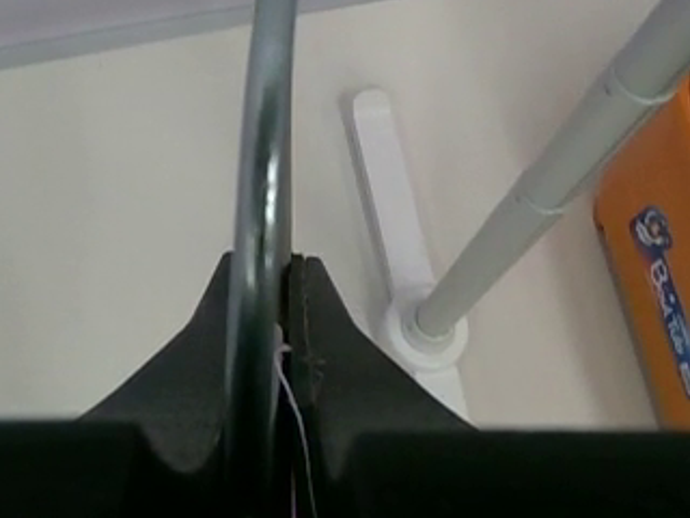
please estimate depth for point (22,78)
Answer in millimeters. approx. 602 mm
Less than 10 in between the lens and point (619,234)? no
